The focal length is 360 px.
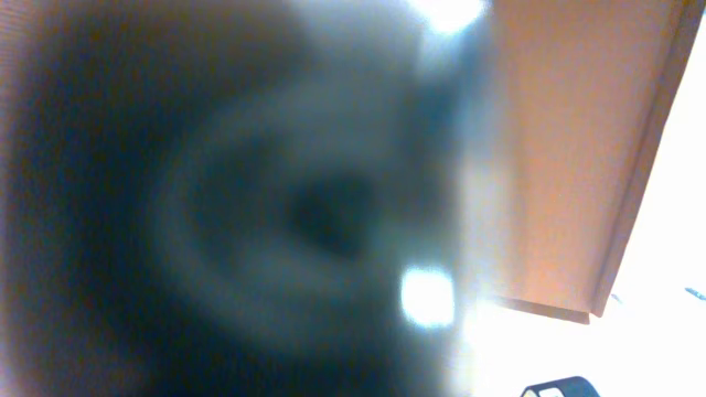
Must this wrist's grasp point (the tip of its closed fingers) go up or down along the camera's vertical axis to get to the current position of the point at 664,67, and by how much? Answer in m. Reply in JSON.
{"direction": "up", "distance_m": 0.334}

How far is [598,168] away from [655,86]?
0.215 m

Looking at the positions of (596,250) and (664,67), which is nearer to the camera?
(664,67)

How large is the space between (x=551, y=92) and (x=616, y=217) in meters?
0.374

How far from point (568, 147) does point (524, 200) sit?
0.162 metres

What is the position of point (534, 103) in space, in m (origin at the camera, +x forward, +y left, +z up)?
(0.829, -0.419, 0.225)

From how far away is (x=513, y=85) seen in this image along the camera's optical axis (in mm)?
812

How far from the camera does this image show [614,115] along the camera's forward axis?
0.843 m

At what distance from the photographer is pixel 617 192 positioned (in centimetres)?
89.1

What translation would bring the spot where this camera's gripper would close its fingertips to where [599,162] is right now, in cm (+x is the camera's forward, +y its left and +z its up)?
(77.9, -60.5, 12.5)

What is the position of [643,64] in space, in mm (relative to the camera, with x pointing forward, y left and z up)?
(808, -660, 309)

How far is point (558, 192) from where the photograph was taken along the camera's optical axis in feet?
2.934

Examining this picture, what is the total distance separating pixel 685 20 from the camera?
0.774 m

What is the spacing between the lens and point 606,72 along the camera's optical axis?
2.676ft

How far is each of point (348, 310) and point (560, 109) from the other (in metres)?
0.925

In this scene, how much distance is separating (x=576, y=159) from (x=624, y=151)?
0.116 meters

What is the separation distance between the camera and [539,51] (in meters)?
0.797

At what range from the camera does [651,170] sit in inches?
32.97

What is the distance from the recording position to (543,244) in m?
0.930

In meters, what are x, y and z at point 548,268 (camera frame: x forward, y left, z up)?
(0.951, -0.520, -0.184)

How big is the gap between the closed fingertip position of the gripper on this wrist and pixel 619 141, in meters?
1.014

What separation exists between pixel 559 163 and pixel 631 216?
0.225m

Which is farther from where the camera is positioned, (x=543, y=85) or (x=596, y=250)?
(x=596, y=250)
